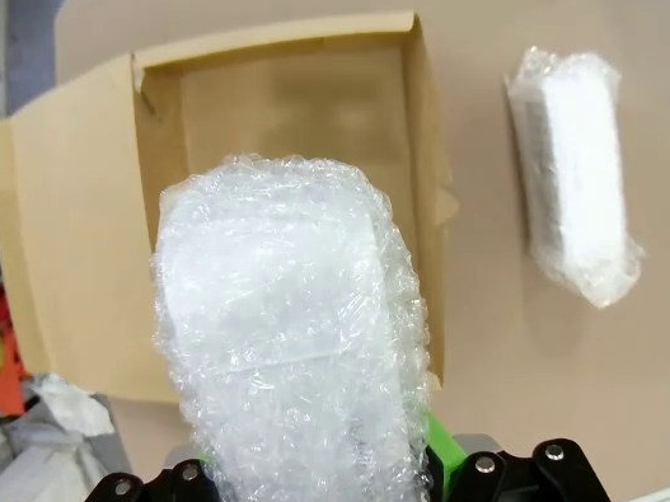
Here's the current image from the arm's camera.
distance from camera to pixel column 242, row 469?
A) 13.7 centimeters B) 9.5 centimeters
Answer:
B) 9.5 centimeters
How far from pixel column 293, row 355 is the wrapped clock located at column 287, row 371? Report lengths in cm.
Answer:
0.4 centimeters.
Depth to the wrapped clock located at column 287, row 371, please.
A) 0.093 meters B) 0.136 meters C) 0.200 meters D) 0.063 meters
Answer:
A) 0.093 meters
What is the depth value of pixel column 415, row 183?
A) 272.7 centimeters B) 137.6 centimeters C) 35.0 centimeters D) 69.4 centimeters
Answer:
C) 35.0 centimeters
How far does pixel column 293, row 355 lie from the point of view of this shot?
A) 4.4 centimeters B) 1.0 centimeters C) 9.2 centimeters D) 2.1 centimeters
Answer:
C) 9.2 centimeters
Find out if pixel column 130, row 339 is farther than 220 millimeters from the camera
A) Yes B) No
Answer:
A) Yes
